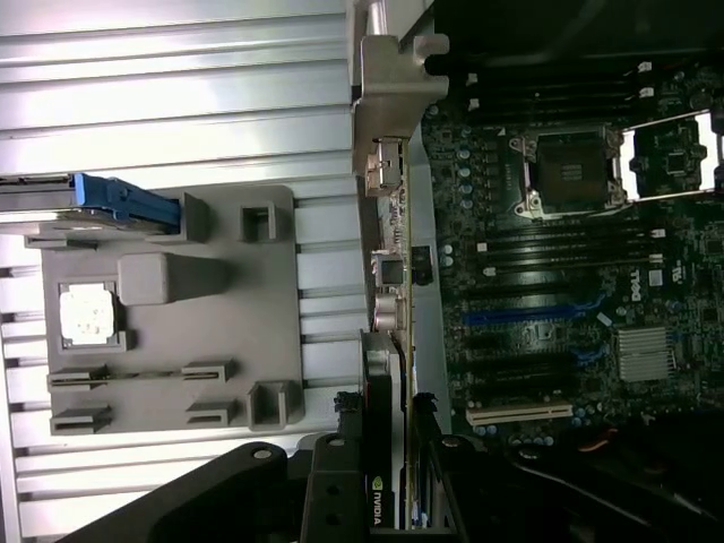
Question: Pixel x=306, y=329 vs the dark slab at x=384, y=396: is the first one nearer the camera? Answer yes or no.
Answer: No.

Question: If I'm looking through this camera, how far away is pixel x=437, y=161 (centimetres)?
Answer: Approx. 37.1 centimetres.

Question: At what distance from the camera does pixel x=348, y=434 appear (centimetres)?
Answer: Approx. 11.6 centimetres.

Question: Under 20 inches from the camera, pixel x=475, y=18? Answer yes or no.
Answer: Yes.

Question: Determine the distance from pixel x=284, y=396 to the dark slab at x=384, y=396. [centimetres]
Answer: Approx. 22.8 centimetres.

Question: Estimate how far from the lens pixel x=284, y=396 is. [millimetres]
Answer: Approx. 350 millimetres.

